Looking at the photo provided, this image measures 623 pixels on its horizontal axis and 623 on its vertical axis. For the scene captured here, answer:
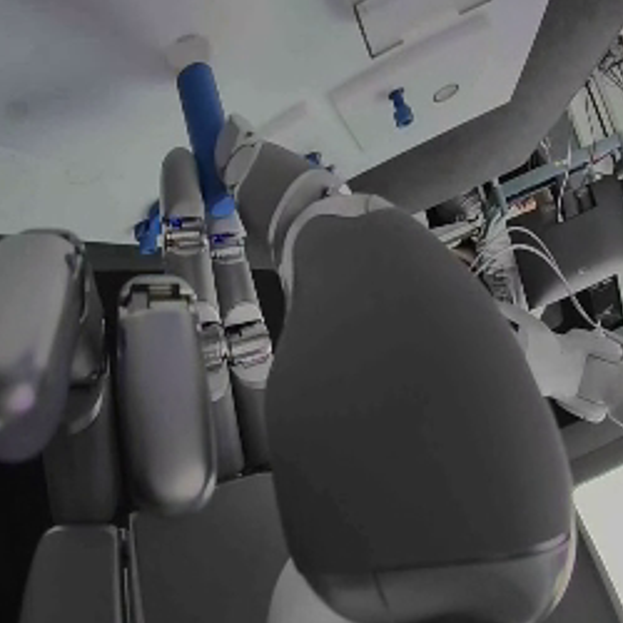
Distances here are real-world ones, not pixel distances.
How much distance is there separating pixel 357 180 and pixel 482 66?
0.595ft

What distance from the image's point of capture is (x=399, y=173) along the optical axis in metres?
0.412

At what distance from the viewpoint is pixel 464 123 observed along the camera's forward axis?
324 millimetres

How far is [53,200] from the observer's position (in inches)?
7.00

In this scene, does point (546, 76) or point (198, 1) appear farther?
point (546, 76)

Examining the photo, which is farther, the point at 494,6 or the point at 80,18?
the point at 494,6

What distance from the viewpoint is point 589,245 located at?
117.8cm

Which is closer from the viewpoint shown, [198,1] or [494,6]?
[198,1]

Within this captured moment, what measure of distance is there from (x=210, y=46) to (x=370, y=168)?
262mm

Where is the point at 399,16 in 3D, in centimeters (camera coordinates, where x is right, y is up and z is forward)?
(4.1, 10.5, 12.4)

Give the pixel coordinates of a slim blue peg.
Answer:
(198, 113)

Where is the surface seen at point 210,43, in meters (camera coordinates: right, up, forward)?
(-0.045, 0.096, 0.126)

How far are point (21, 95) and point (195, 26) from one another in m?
0.080

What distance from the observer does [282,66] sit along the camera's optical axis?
0.521ft

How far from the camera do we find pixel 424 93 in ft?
0.726

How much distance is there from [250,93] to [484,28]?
0.153 m

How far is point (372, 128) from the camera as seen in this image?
252 millimetres

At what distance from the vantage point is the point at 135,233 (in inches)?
10.65
